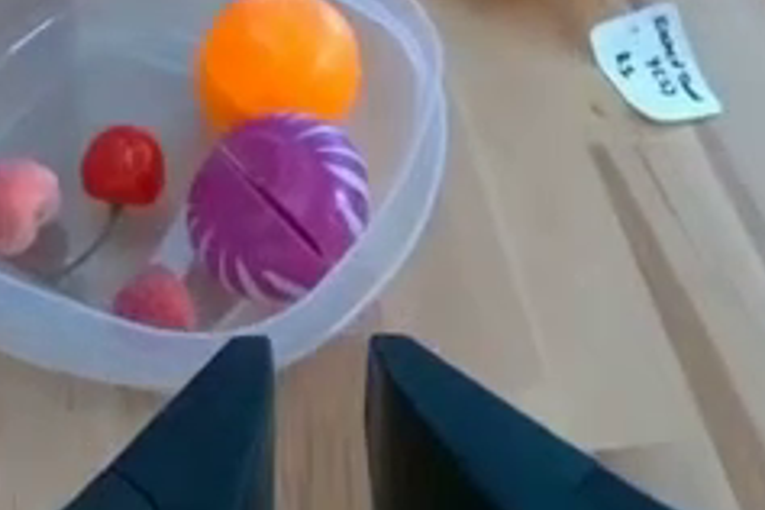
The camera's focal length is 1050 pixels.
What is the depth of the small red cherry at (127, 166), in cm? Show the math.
Actual size ≈ 2.5 cm
Edges: (82, 166), (163, 166)
Size in pixels = 163 - 82 = 81 px
Distance from the camera = focal length · actual size / size in pixels = 1050 · 2.5 / 81 = 32.4 cm
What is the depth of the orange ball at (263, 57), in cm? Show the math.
Actual size ≈ 5.1 cm
Edges: (199, 63), (357, 49)
Size in pixels = √((357 - 199)² + (63 - 49)²) = 159 px
Distance from the camera = focal length · actual size / size in pixels = 1050 · 5.1 / 159 = 33.7 cm
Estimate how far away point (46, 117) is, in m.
0.368
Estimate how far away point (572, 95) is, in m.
0.397
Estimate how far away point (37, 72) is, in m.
0.382
